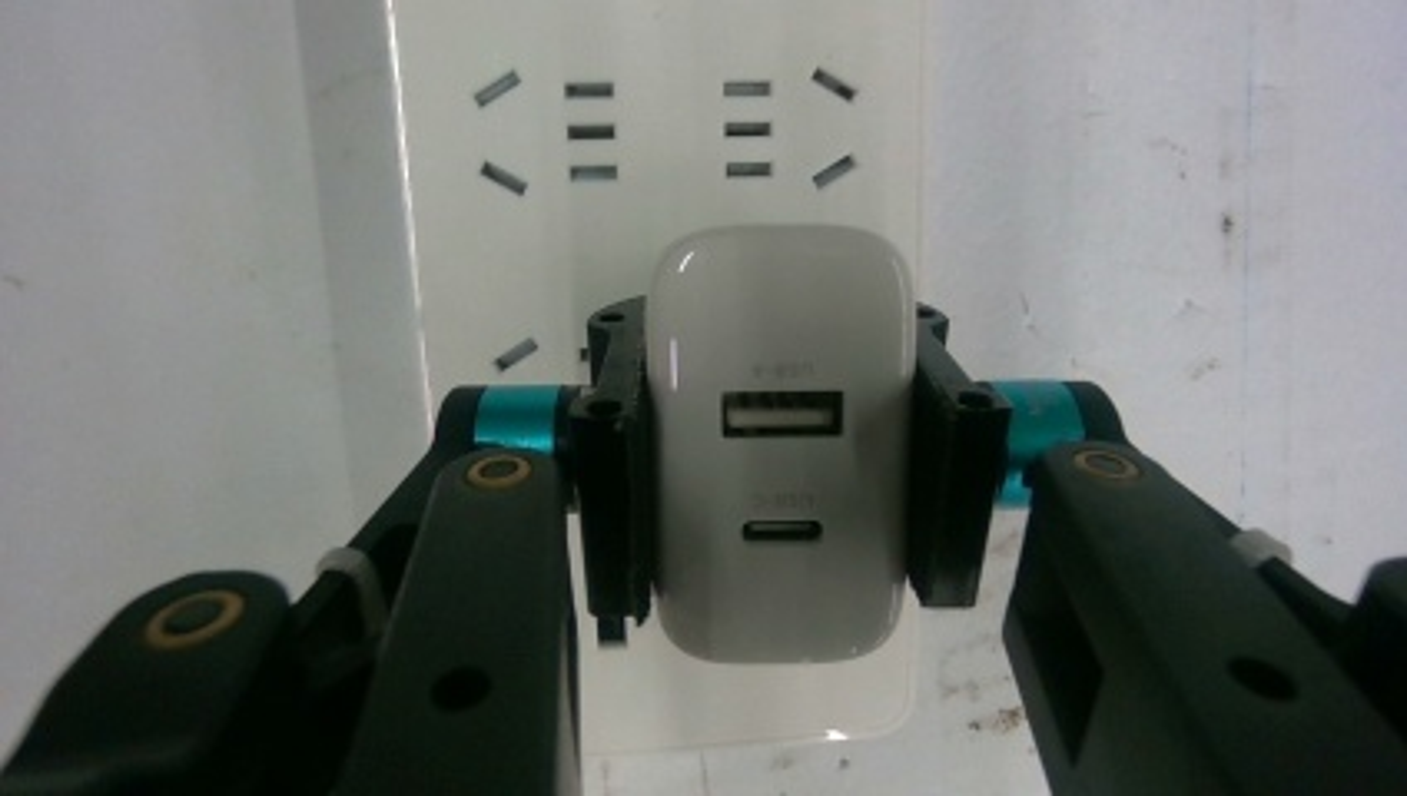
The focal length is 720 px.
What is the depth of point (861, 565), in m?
0.073
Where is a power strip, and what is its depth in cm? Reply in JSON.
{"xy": [622, 124], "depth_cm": 11.6}
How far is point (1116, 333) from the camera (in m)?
0.161
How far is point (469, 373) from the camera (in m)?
0.120
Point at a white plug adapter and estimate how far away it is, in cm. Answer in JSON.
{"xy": [778, 306], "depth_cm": 7.1}
